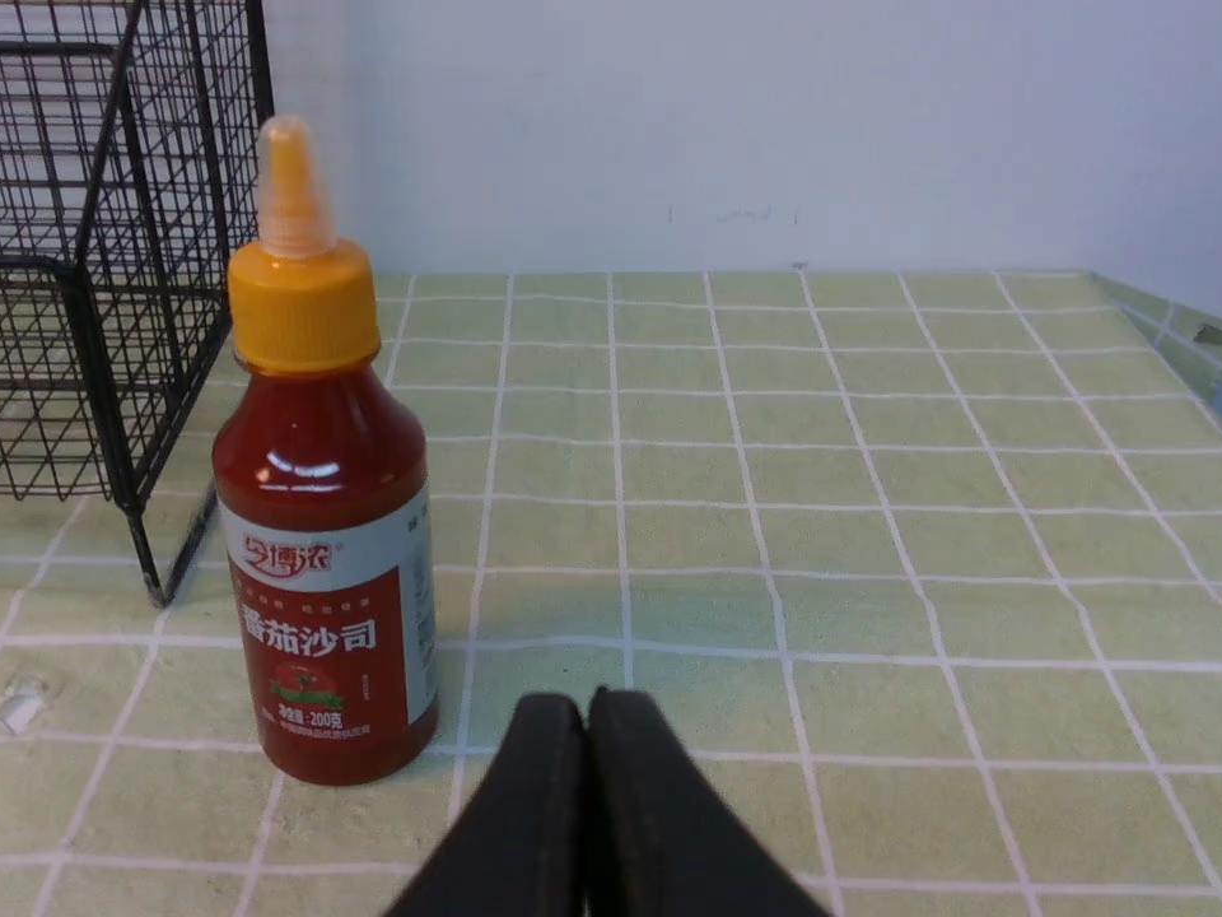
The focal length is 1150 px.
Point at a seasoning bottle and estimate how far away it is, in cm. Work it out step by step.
Pixel: (329, 508)
Endpoints: (211, 458), (427, 448)
Size in the image = sqrt((427 - 211)^2 + (458 - 448)^2) = 216 px
Real size: about 5.1 cm
Depth = focal length * real size / size in the image = 1150 * 5.1 / 216 = 27.2 cm
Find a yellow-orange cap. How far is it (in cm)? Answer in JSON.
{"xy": [304, 307], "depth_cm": 24.7}
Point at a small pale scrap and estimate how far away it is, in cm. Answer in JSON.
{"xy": [21, 704], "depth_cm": 34.0}
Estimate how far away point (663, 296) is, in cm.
56.1
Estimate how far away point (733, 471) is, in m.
0.44
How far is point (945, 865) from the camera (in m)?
0.30
